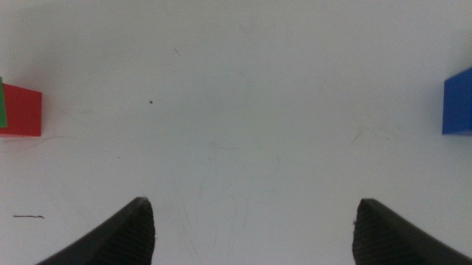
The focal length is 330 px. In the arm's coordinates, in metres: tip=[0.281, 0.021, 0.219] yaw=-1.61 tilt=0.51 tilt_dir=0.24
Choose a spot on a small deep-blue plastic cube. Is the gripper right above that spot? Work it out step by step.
Small deep-blue plastic cube: at (458, 85)
Where the gripper would land: (275, 197)
Gap right in the picture: about 0.156 m
Gap up in the picture: about 0.096 m
Picture right, in the arm's axes = (cos(yaw), sin(yaw)) = (cos(-1.61), sin(-1.61)) = (-0.039, -0.999)
Picture up, in the arm's axes = (-sin(yaw), cos(yaw)) = (0.999, -0.039)
Move = gap right * picture right + gap up * picture up = 0.156 * (-0.039, -0.999) + 0.096 * (0.999, -0.039) = (0.090, -0.160) m
New position = tip + move = (0.281, 0.021) + (0.090, -0.160) = (0.371, -0.139) m
Distance to move = sqrt(0.090^2 + (-0.160)^2) = 0.184 m
Lined up (within 0.02 m)? 0.184 >= 0.02, so no
